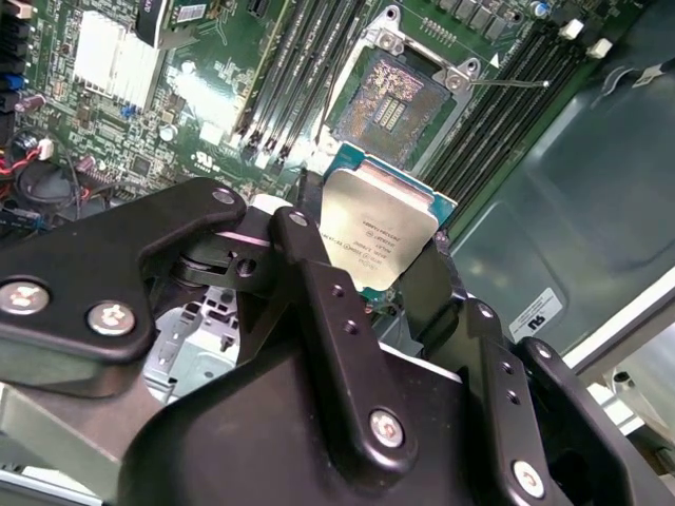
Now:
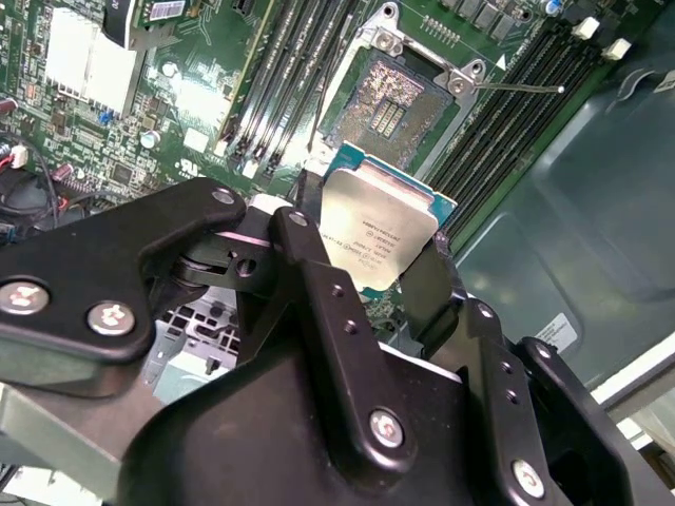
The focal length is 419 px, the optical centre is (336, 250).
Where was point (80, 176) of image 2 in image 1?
[102, 168]
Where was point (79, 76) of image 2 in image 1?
[105, 74]
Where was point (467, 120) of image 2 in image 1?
[464, 114]
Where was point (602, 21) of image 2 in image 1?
[587, 23]
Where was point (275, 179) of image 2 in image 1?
[285, 170]
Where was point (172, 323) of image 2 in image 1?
[186, 307]
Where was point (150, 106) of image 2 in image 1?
[169, 102]
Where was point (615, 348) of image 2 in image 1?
[593, 313]
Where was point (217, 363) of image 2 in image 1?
[231, 340]
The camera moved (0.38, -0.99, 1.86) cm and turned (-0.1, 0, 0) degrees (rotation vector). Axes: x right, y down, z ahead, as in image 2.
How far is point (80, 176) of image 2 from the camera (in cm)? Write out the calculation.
Match in image 1: (102, 168)
Lens distortion: small
Without the rotation = (102, 168) rotated by (0.1, 0, 0) degrees = (102, 167)
Shift in x = 102 - 80 = 22 px
Pixels from centre = 102 - 336 = -234 px
Depth = (focal length · move right - pixels from centre · move ahead) / shift = (419 · 0.38 - (-234) · 1.86) / 22 = (159.22 - (-435.24)) / 22 = 594.46 / 22 = 27.0 cm
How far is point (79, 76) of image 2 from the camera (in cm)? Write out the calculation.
Match in image 1: (105, 74)
Lens distortion: small
Without the rotation = (105, 74) rotated by (0.1, 0, 0) degrees = (105, 73)
Shift in x = 105 - 79 = 26 px
Pixels from centre = 105 - 336 = -231 px
Depth = (focal length · move right - pixels from centre · move ahead) / shift = (419 · 0.38 - (-231) · 1.86) / 26 = (159.22 - (-429.66)) / 26 = 588.88 / 26 = 22.6 cm
